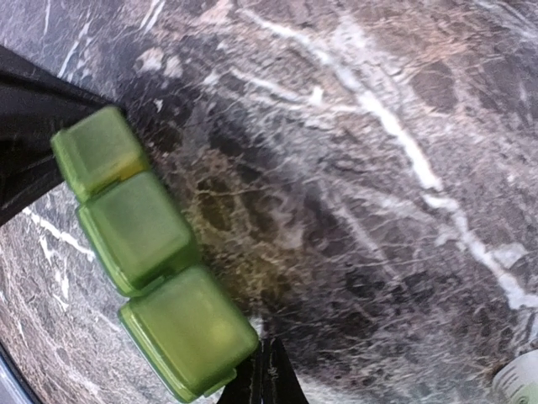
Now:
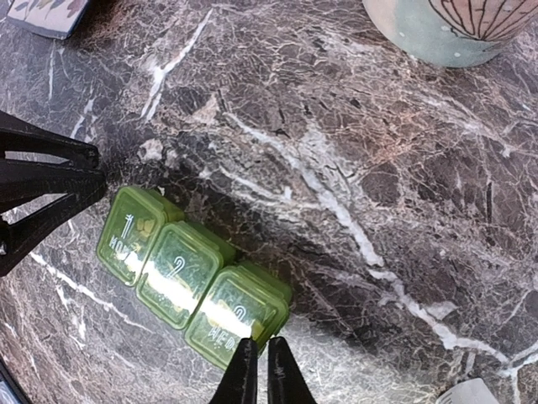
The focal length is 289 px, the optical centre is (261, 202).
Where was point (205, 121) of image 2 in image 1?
[214, 21]
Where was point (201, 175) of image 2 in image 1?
[207, 80]
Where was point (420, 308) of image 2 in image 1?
[486, 251]
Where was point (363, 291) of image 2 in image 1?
[416, 225]
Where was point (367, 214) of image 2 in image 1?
[420, 121]
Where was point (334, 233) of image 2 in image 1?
[379, 144]
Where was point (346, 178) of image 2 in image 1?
[391, 76]
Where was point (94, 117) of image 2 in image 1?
[89, 39]
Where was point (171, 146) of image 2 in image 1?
[172, 52]
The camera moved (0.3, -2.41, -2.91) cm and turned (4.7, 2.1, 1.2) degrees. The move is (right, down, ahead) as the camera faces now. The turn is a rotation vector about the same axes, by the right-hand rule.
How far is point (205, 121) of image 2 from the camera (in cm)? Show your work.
Same point in image 1: (214, 21)
Lens distortion: too large to triangulate
Estimated depth: about 13.1 cm
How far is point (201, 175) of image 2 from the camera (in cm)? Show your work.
Same point in image 1: (207, 80)
Lens distortion: too large to triangulate
Estimated depth: about 13.1 cm
